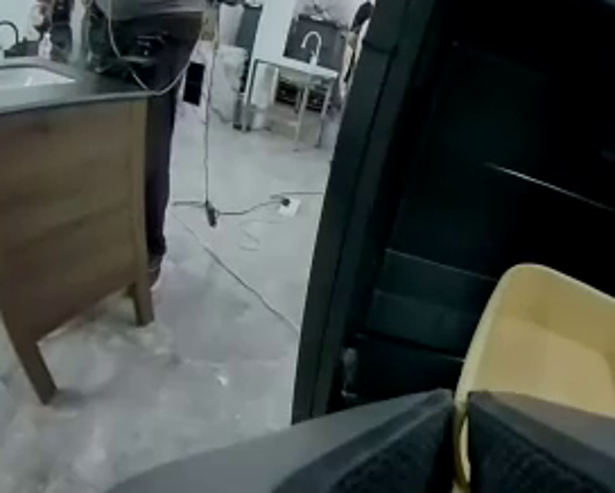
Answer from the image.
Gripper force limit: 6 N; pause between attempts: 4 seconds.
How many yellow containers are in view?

One

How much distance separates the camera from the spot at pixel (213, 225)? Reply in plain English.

That's 1.9 m.

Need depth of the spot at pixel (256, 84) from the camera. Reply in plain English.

The camera is 3.5 m from the spot at pixel (256, 84).

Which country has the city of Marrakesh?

Morocco

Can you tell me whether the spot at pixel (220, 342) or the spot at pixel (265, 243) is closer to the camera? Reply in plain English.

The spot at pixel (220, 342), it seems.

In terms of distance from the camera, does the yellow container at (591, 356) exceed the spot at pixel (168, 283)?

No.

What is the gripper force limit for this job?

The gripper force limit is 6 N.

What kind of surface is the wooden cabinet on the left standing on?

A grey, mottled floor

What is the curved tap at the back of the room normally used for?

Running water into a sink

